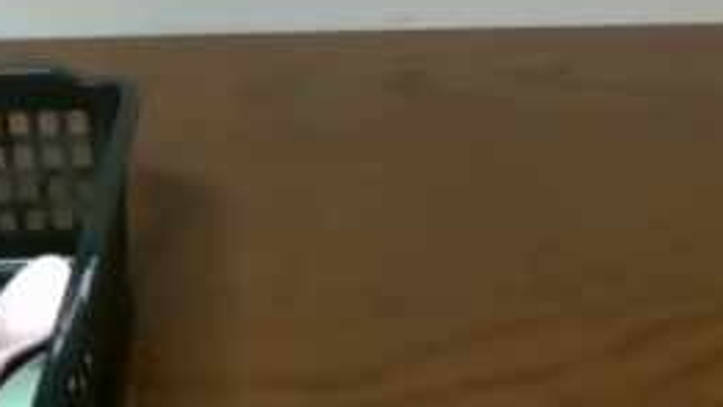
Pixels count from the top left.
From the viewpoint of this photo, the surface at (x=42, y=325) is 33.2 cm away.
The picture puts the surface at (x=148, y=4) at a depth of 58.8 cm.
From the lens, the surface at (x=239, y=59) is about 57.6 cm away.
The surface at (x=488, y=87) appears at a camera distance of 54.9 cm.
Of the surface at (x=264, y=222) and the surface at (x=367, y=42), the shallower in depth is the surface at (x=264, y=222).
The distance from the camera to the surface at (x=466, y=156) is 47.8 cm.
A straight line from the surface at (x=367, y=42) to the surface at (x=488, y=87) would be 9.7 cm long.
